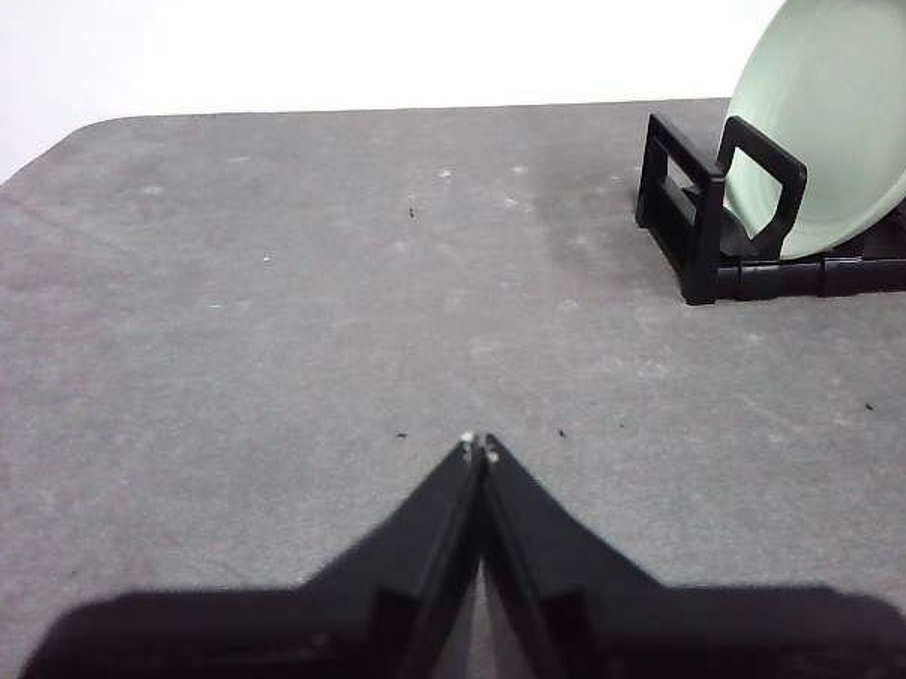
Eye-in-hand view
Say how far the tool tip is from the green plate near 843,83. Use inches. 16.0
